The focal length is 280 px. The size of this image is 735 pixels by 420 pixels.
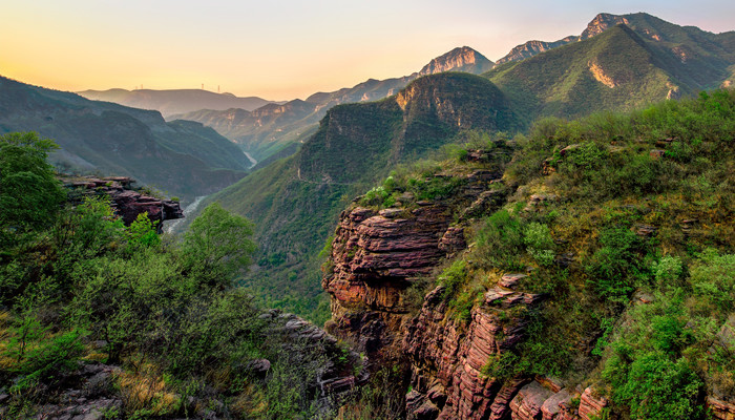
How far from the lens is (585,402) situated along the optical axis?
9.52m

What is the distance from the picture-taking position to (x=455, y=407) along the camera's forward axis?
14.4 m

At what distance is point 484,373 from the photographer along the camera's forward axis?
506 inches

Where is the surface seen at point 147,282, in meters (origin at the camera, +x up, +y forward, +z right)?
(-3.03, 11.47, -9.14)

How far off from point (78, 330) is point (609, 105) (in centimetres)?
10769

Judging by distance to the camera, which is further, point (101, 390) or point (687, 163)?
point (687, 163)

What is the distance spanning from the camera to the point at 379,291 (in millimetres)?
24781

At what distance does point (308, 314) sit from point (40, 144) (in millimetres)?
45643

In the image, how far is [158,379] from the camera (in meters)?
8.98

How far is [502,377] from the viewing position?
12.6 m

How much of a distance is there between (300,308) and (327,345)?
41320 mm

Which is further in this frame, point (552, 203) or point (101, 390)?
point (552, 203)

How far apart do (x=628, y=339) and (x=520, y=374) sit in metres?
4.47

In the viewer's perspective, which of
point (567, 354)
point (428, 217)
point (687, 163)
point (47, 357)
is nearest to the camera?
point (47, 357)

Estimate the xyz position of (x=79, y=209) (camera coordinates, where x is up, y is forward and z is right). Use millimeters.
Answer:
(29, 15375, -16054)

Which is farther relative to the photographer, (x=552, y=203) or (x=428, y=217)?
(x=428, y=217)

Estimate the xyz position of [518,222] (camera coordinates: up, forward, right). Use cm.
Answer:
(-70, 1606, 877)

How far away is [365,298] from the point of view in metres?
25.5

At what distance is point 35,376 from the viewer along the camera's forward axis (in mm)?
7012

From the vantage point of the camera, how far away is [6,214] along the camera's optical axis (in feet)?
41.0

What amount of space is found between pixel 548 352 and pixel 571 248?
530cm

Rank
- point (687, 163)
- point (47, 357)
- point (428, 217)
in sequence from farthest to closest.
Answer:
point (428, 217) → point (687, 163) → point (47, 357)

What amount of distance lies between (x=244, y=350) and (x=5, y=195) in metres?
12.6
